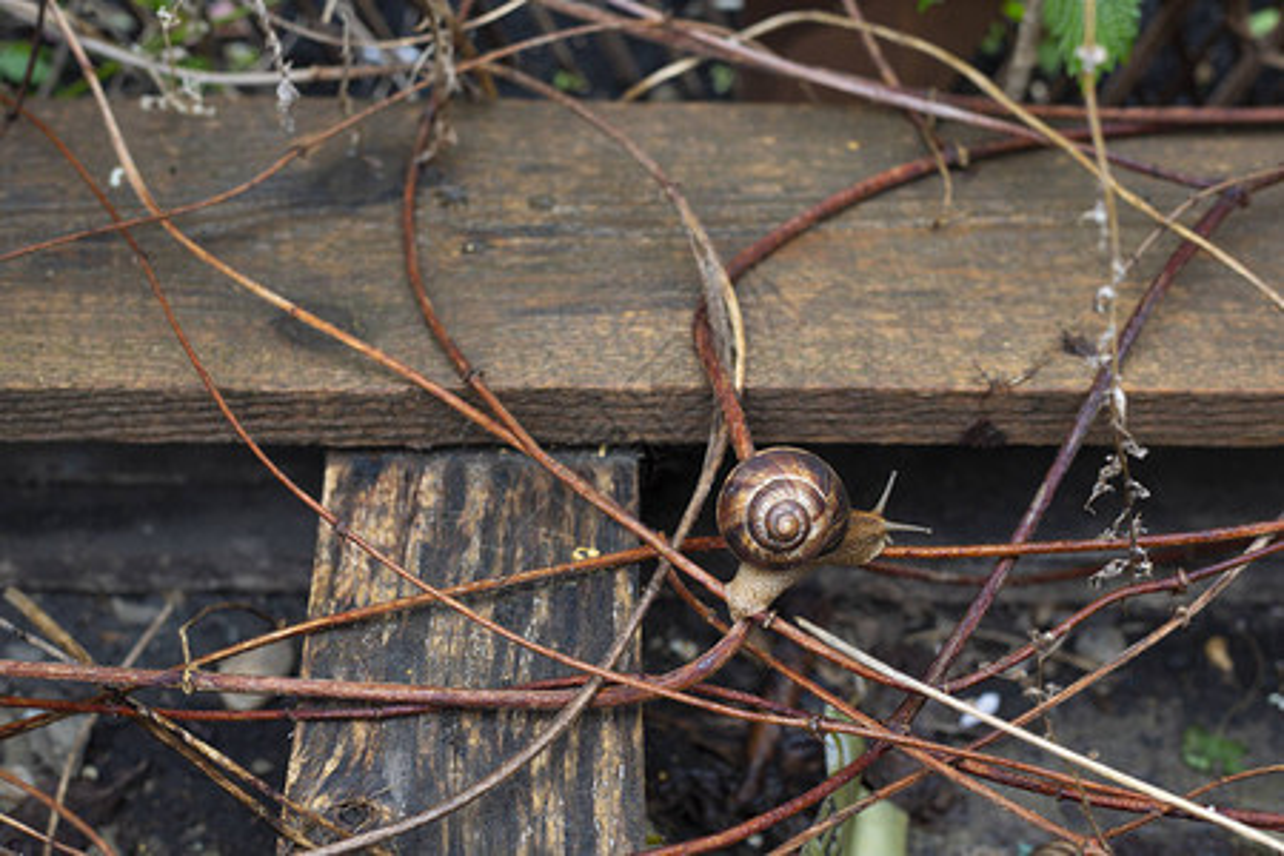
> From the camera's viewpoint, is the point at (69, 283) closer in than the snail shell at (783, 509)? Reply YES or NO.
NO
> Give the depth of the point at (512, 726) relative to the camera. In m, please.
About 0.502 m from the camera.
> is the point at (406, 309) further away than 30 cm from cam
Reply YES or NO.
YES
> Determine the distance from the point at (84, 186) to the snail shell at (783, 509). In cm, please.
Around 26.7 cm, point to point.
